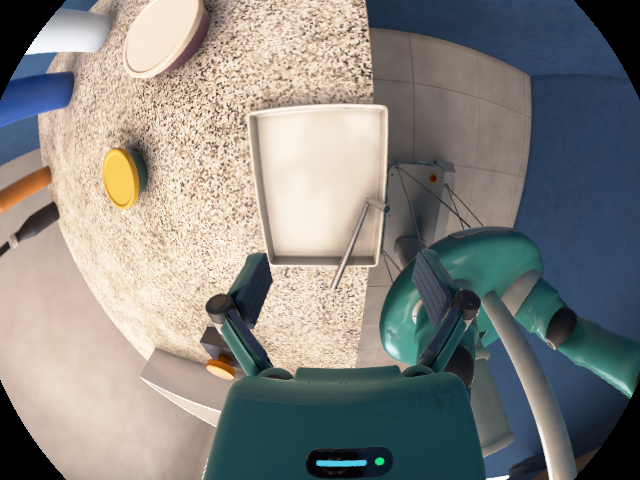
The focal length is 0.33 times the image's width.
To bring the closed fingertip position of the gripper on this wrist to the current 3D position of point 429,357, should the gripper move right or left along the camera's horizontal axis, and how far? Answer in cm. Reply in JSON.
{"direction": "right", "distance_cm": 2.8}

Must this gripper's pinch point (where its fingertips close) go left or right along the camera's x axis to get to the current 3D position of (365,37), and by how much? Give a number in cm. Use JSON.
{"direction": "right", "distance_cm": 2.6}

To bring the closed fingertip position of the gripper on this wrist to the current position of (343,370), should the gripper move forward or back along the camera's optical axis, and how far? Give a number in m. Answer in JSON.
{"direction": "back", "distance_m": 0.080}

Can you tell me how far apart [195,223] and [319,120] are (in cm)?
18.6

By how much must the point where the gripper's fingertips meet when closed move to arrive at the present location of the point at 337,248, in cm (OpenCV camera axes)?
(0.4, -0.8, 9.4)

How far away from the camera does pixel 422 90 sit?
837 mm

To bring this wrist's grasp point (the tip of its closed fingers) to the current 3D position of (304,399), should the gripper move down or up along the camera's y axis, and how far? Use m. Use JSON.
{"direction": "down", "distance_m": 0.023}

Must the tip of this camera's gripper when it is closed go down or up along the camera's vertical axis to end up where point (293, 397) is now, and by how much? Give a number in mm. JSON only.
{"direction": "down", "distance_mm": 23}

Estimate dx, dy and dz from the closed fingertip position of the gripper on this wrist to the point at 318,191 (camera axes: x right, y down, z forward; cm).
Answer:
(-1.6, -6.4, 6.4)

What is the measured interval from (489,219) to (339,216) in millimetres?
1530

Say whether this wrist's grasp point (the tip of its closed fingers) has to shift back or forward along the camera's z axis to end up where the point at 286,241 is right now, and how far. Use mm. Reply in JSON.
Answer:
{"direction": "forward", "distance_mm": 94}

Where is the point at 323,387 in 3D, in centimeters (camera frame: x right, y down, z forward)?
(0.1, 3.9, 4.6)

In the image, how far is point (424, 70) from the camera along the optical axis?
774 millimetres

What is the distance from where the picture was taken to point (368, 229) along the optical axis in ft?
0.705

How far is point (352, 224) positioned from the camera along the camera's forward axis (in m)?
0.213

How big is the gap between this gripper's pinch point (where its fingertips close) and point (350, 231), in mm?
89

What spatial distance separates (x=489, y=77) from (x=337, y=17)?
1.410 metres

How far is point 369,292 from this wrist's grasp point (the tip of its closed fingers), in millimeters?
1491

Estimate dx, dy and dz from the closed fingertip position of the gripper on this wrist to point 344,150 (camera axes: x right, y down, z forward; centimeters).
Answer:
(0.7, -9.8, 4.3)

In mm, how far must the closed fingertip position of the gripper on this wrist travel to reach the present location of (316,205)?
90
